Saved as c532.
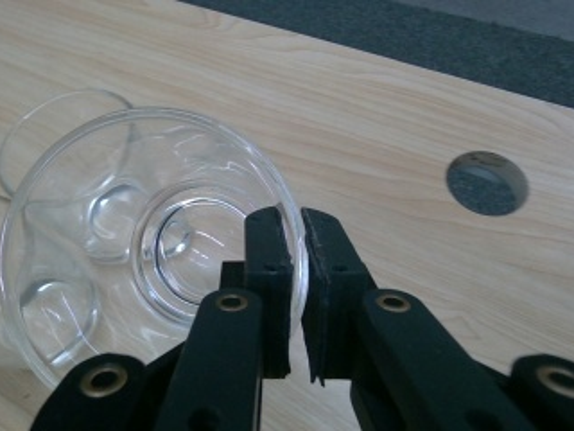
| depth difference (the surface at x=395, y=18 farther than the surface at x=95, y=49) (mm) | 886 |
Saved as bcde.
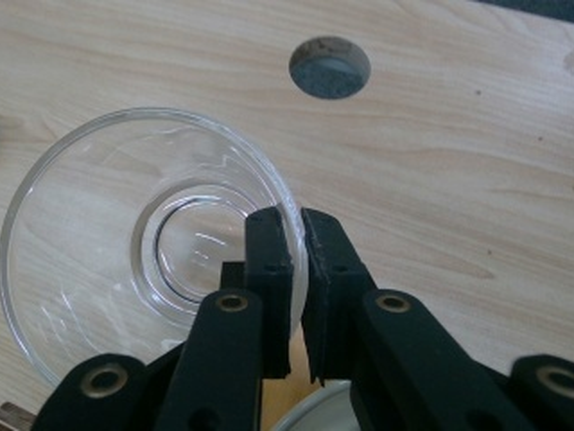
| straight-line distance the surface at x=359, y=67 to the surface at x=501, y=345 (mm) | 170 |
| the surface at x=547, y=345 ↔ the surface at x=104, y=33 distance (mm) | 305 |
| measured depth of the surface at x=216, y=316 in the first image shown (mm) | 68 |
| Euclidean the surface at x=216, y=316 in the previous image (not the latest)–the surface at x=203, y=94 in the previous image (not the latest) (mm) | 273 |
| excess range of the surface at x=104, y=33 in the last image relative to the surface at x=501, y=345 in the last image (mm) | 58 |
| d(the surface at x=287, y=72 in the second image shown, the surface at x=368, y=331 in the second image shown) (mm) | 202 |
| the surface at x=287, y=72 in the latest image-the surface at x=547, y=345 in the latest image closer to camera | surface at x=547, y=345 in the latest image |
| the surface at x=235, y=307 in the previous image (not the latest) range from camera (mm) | 72 |
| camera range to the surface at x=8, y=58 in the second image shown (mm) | 236 |
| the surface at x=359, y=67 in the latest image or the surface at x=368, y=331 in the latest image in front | surface at x=368, y=331 in the latest image |
